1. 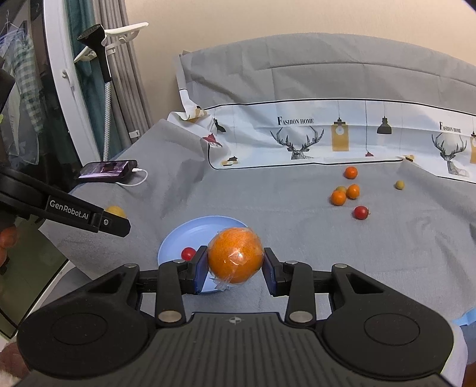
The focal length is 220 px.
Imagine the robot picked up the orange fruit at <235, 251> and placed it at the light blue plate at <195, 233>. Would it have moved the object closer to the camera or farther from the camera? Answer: farther
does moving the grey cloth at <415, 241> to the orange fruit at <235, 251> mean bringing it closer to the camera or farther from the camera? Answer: closer
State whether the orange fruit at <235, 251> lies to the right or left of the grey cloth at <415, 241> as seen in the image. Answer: left
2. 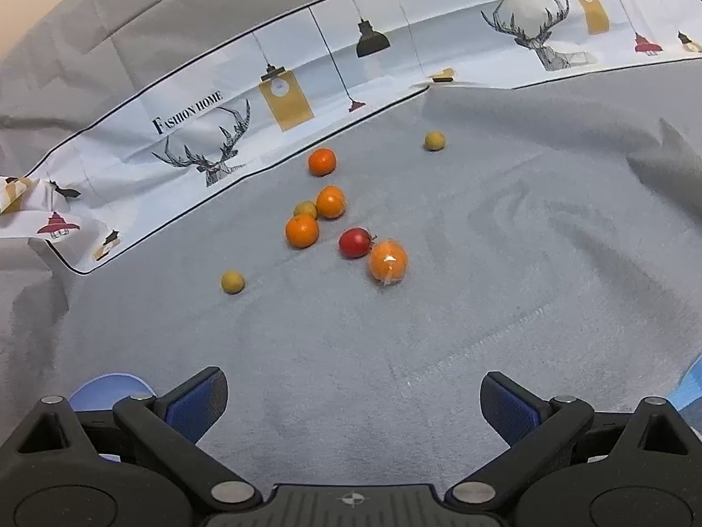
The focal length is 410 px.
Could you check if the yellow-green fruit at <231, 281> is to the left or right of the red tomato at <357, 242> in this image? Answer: left
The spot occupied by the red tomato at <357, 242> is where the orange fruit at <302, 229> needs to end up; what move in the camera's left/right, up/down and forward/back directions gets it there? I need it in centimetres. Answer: right 6.2 cm, then down 1.8 cm, then back 3.5 cm
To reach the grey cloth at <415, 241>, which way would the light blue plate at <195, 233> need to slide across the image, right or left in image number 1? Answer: right
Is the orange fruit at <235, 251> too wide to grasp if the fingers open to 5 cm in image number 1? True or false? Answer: false
